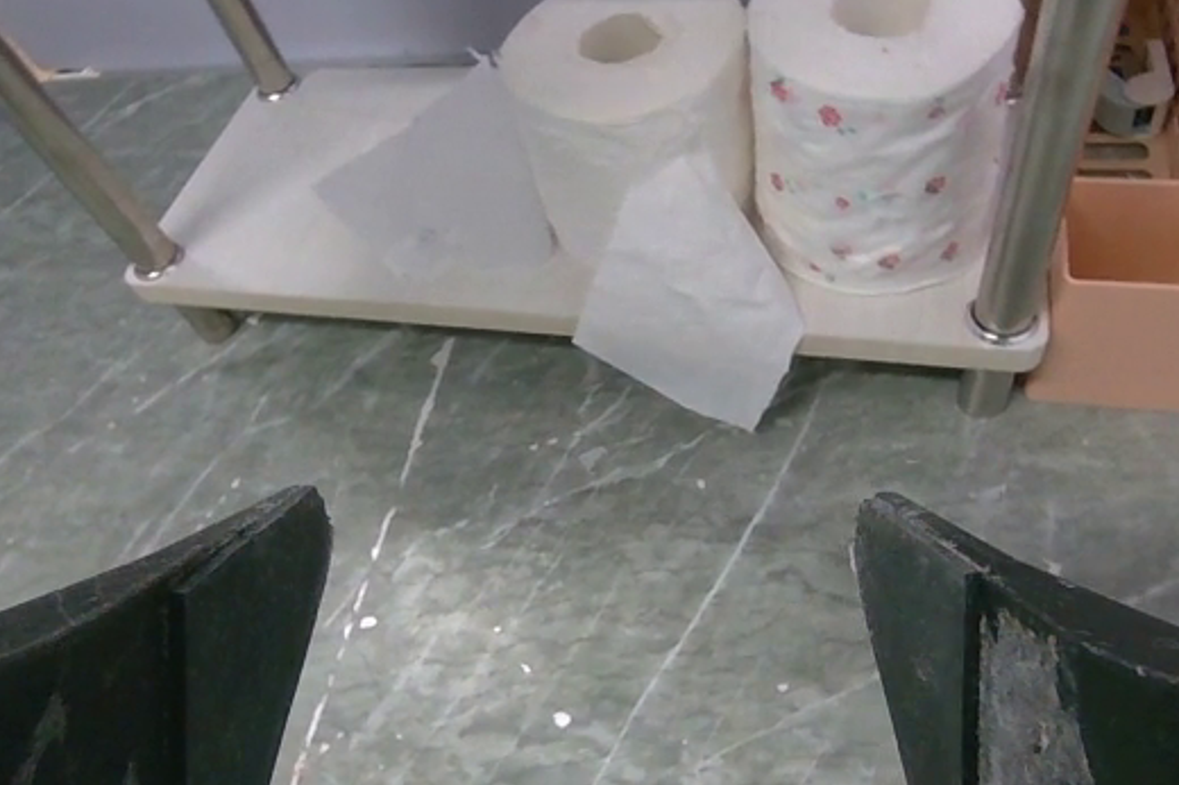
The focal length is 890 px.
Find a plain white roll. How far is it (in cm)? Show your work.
Position in the image: (624, 69)
Edge pixels: (525, 140), (745, 70)
Size in pixels = sqrt((745 - 525)**2 + (140 - 70)**2) = 231 px
Actual size ~ 10.1 cm
Distance = focal length * actual size / size in pixels = 890 * 10.1 / 231 = 38.9 cm
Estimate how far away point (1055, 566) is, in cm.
39.3
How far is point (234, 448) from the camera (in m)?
0.52
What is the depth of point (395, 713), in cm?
40.8
